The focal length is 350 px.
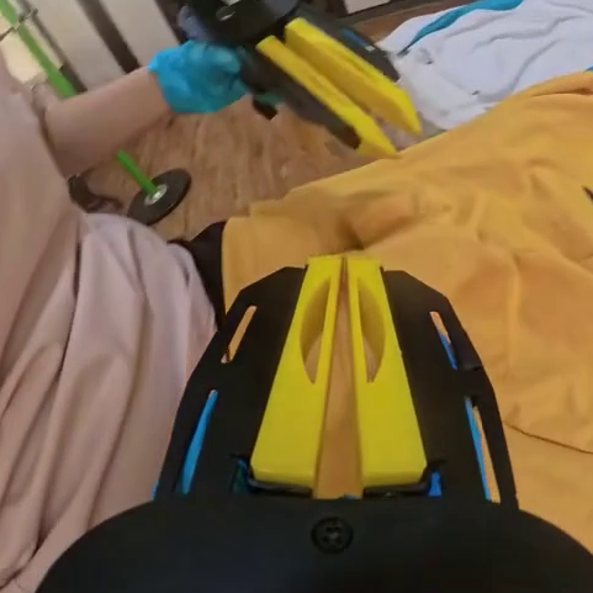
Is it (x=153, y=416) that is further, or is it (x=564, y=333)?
(x=564, y=333)

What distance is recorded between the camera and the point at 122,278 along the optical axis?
0.755 ft

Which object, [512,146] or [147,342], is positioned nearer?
[147,342]

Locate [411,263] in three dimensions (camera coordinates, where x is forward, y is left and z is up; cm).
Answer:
(28.0, -9.6, 2.7)

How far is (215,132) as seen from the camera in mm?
2052

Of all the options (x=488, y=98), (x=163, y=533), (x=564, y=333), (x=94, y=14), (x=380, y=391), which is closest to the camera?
(x=163, y=533)

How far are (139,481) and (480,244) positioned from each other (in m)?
0.316

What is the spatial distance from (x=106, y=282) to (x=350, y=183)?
0.919ft

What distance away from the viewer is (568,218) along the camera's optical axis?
0.952ft

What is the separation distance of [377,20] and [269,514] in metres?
3.431

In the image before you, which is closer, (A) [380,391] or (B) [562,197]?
(A) [380,391]

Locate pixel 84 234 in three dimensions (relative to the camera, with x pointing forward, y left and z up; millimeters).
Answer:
(238, 164, 44)

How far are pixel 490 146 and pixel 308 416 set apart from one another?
42.2cm

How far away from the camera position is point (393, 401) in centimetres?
7.2

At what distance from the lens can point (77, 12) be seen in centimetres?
191.3

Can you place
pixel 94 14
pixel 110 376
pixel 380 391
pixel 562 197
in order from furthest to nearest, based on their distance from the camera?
1. pixel 94 14
2. pixel 562 197
3. pixel 110 376
4. pixel 380 391

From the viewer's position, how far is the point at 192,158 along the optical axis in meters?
1.973

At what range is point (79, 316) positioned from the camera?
0.194 metres

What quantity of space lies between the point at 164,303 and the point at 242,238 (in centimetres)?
11.1

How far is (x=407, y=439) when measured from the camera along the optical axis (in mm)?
65

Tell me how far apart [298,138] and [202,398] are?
181.0cm

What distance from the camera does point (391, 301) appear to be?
0.096 meters

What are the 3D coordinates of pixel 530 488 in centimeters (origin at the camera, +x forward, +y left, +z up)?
(18.9, -15.9, -14.0)
